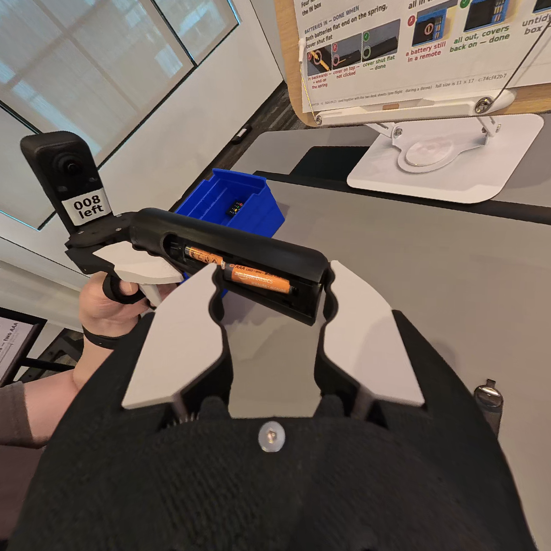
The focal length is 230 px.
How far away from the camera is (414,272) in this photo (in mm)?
299

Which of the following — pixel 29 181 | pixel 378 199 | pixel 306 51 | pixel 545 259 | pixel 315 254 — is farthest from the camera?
pixel 29 181

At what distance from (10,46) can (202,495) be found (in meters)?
3.109

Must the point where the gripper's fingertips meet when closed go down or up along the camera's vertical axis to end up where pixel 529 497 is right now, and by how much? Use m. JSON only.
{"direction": "down", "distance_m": 0.174}

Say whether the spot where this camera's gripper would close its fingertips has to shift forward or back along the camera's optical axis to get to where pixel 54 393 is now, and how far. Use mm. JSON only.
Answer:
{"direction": "forward", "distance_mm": 213}

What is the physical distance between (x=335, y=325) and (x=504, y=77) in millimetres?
271

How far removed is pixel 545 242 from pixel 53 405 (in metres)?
0.676

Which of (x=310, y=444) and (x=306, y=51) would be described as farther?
(x=306, y=51)

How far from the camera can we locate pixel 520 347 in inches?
8.52

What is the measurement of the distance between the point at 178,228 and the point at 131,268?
0.173ft

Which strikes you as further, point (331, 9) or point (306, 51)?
point (306, 51)

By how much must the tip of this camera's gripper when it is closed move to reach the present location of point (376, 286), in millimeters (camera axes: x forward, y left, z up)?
(169, -139, -22)

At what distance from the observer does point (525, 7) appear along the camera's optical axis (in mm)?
169

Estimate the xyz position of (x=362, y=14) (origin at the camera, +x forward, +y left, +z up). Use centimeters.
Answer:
(24.1, -9.0, 27.2)

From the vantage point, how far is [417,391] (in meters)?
0.063

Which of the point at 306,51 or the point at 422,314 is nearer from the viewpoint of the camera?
the point at 422,314

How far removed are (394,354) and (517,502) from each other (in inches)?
1.39

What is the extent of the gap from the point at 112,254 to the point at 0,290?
9.102ft

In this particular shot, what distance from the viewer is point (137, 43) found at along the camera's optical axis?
6.959 ft

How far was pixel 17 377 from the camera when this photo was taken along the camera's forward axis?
1.919 m

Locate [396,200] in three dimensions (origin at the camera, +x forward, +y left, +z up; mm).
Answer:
(368, -193, 120)

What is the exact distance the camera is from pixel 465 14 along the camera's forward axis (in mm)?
190

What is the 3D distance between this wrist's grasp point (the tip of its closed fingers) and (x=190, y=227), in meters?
0.067

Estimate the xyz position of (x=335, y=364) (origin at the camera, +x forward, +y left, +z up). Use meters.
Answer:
(0.070, -0.018, -0.027)

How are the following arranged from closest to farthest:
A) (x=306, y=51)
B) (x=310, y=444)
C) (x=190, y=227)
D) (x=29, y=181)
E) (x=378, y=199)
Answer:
1. (x=310, y=444)
2. (x=190, y=227)
3. (x=306, y=51)
4. (x=378, y=199)
5. (x=29, y=181)

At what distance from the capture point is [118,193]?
2380 mm

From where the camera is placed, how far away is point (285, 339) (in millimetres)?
344
